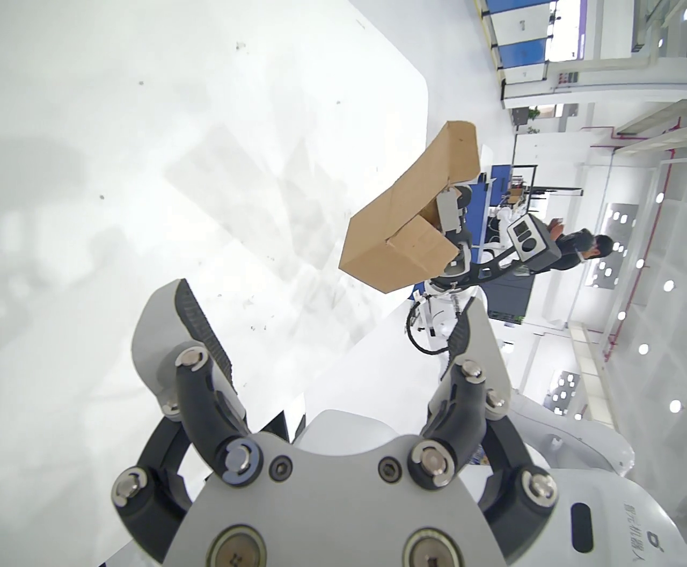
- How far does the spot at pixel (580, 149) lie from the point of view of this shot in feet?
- 16.0 ft.
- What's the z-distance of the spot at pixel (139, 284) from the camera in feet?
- 0.7 ft.
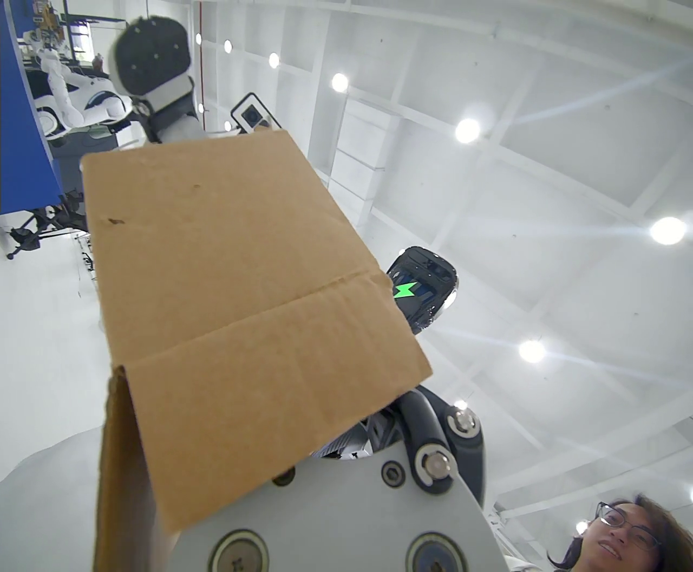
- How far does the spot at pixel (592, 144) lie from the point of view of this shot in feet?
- 10.7 ft.
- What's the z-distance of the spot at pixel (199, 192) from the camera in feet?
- 0.3 ft.
